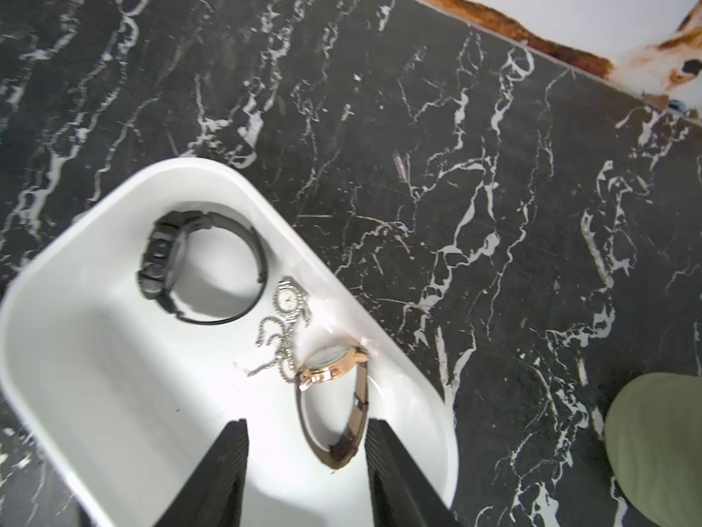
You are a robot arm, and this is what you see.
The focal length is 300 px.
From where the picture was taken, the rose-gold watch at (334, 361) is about 20 cm away.
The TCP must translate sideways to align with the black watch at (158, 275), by 9 cm left.
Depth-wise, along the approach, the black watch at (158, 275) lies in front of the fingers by 10 cm.
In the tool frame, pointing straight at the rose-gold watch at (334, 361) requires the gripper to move down.
